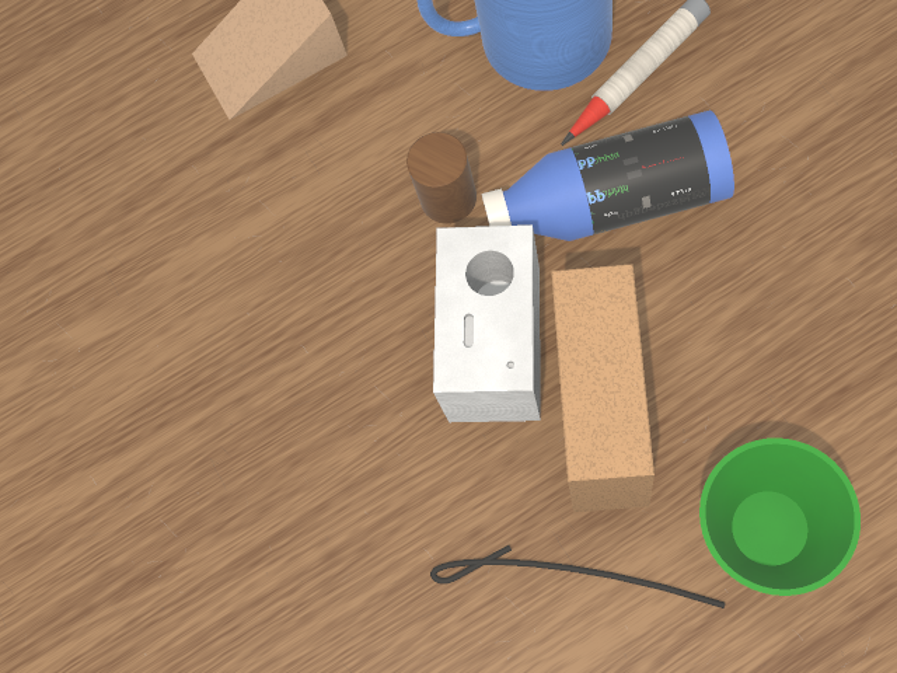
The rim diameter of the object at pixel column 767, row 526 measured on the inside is 8.1 cm.
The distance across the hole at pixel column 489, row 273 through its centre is 2.9 cm.
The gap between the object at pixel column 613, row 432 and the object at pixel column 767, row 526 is 2.8 cm.
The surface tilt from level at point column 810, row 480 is 67°.
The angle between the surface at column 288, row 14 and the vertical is 61°.
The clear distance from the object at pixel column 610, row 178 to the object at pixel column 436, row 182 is 1.0 cm.
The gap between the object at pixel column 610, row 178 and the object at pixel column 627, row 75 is 2.0 cm.
